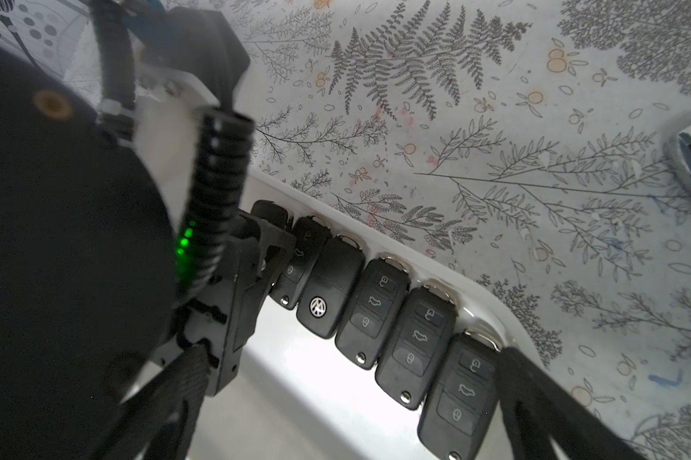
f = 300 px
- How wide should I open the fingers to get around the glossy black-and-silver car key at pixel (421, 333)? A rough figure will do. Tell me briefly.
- Around 3 cm across.
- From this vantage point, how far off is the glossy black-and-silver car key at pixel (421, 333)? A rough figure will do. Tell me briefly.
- Roughly 18 cm.
